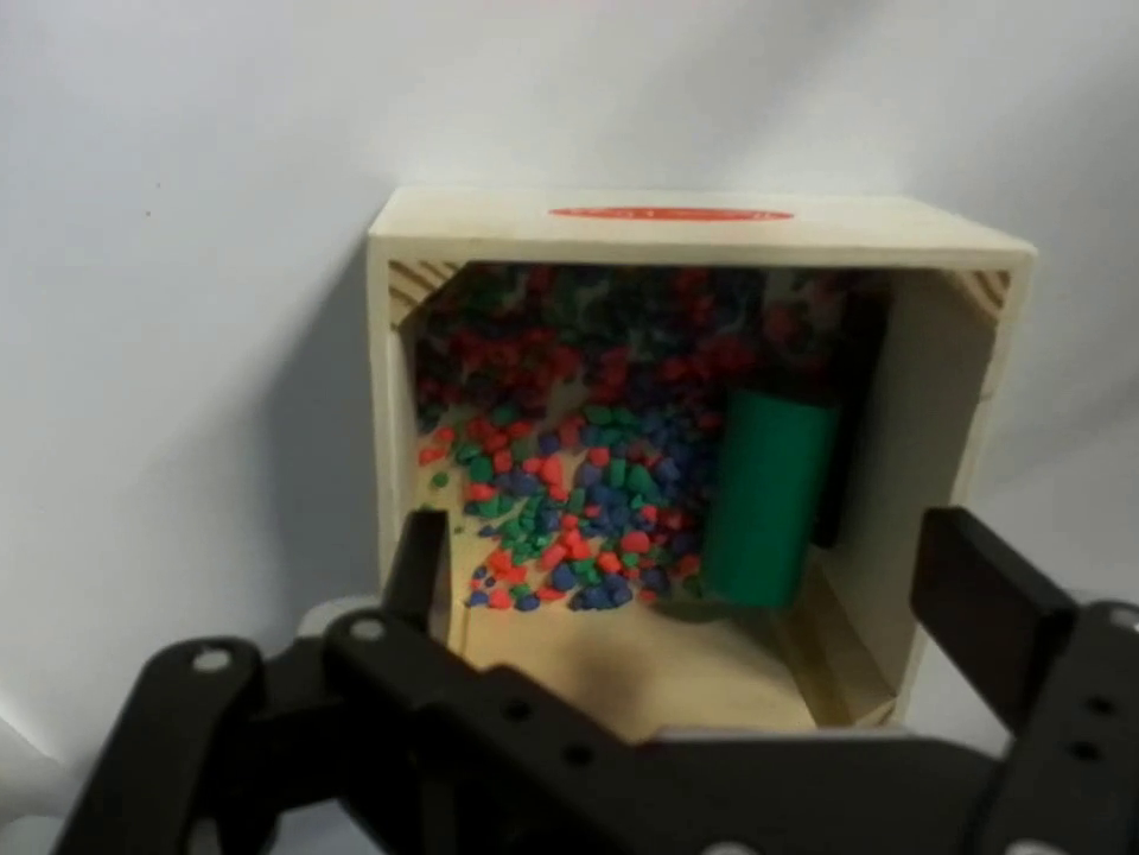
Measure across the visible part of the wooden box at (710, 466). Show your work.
Real size: about 12.8 cm
Edges: (376, 460), (971, 472)
Size in the image = sqrt((971 - 376)^2 + (472 - 460)^2) = 595 px
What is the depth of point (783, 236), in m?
0.174
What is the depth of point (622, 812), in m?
0.075
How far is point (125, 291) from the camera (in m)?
0.230
